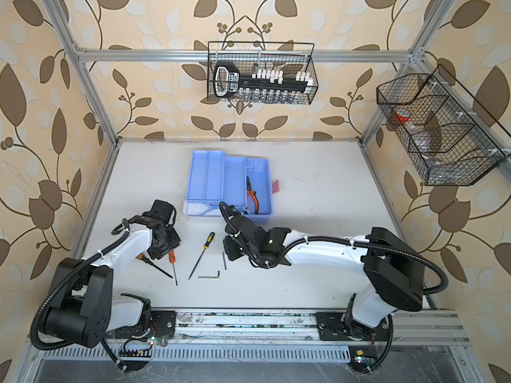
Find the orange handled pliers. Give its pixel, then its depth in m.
(249, 192), 1.032 m
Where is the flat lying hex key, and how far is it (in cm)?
(217, 277), 84.2 cm
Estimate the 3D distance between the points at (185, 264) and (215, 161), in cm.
38.1
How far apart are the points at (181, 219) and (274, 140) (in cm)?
58.2
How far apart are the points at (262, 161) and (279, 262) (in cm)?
52.7
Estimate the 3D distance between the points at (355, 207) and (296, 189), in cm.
22.9
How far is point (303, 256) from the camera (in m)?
0.56
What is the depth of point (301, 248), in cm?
56.3
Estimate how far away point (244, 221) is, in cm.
65.9
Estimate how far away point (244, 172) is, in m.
0.99
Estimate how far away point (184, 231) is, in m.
0.96
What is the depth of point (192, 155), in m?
1.01
